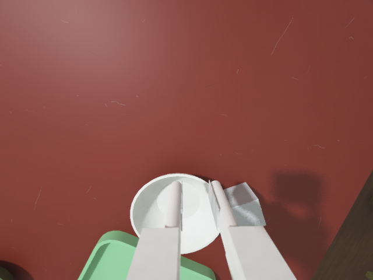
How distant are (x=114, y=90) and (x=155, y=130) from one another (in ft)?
0.224

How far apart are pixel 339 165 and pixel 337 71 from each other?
0.126 m

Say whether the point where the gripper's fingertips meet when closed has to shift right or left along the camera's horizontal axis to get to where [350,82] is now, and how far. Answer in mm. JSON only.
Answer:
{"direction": "right", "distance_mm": 192}

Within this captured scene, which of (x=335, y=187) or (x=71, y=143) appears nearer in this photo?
(x=71, y=143)

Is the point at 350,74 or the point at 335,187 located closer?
the point at 350,74

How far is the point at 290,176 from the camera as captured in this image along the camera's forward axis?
22.2 centimetres

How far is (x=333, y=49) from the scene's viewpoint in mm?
181

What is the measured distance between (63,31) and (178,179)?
0.708ft

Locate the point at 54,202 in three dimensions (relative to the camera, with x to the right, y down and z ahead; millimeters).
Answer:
(-191, 91, 226)

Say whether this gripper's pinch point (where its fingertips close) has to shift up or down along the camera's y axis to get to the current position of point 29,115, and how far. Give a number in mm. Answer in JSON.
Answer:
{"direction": "up", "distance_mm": 75}

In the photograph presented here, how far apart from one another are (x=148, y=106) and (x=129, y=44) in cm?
7.1

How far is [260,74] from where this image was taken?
187mm

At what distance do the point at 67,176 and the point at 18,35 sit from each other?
0.173 metres

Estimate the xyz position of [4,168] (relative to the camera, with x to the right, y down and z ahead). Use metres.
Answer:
(-0.245, 0.038, 0.211)

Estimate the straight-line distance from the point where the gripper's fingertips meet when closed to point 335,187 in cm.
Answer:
22.7

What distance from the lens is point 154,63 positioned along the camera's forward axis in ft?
0.595

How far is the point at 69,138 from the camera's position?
202 millimetres

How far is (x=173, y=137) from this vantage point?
0.204 meters

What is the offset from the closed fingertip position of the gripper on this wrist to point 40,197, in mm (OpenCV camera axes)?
(-216, 38, 82)

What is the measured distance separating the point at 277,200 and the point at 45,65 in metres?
0.348

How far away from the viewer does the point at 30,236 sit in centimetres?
24.0

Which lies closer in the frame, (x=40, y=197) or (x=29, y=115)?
(x=29, y=115)

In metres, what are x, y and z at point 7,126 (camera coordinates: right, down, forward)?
(-0.225, -0.017, 0.197)

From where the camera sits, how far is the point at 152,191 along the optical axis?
0.210 m

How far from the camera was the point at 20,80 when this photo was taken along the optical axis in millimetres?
184
